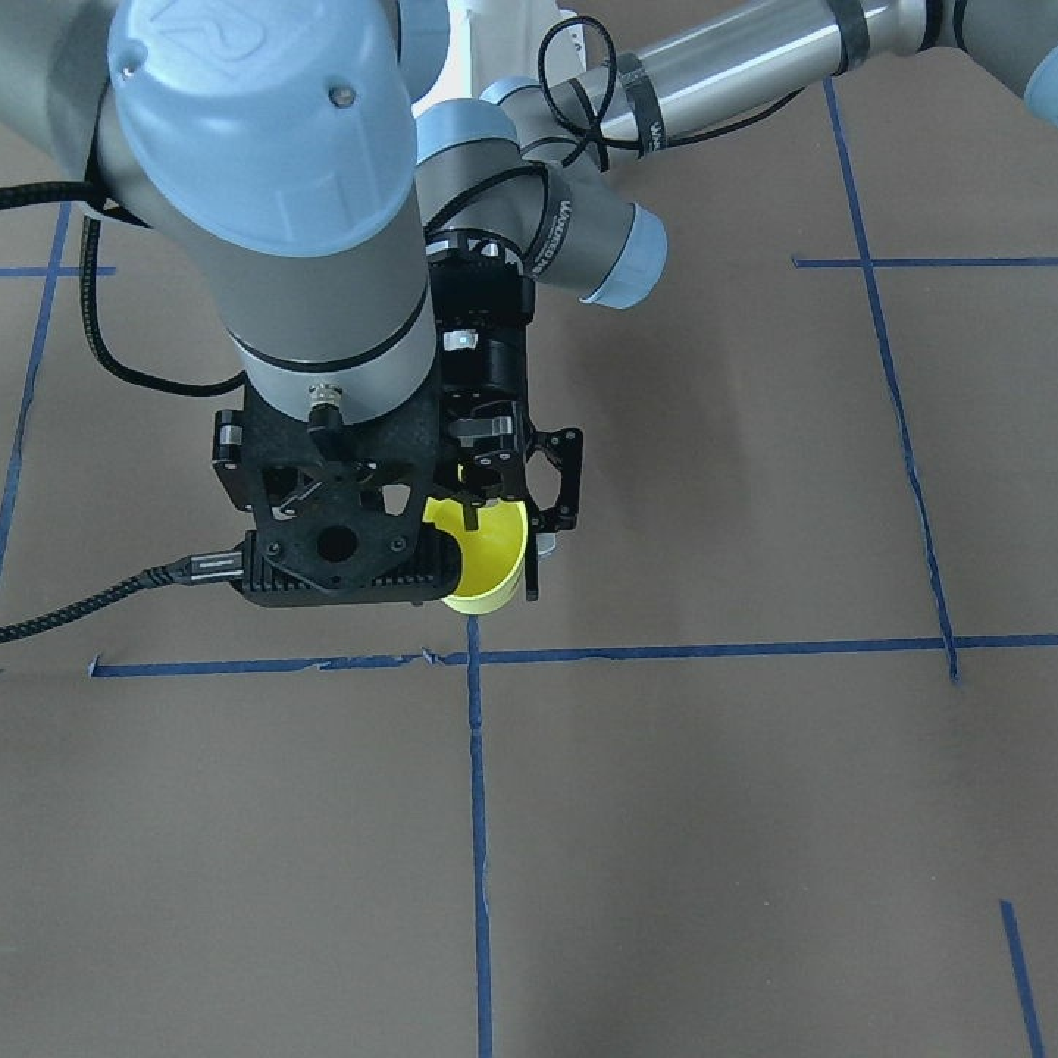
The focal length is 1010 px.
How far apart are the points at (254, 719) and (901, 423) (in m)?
0.634
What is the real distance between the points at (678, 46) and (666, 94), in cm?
4.0
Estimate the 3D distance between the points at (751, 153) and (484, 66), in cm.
30.3
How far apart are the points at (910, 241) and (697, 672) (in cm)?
51.5
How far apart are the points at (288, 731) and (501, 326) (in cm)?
38.1
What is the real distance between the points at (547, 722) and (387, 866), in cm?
16.4
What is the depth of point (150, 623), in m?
0.836
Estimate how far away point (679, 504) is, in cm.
90.1
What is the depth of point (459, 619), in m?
0.844
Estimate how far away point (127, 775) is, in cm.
78.5
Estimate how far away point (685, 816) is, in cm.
78.7
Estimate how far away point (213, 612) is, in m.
0.842
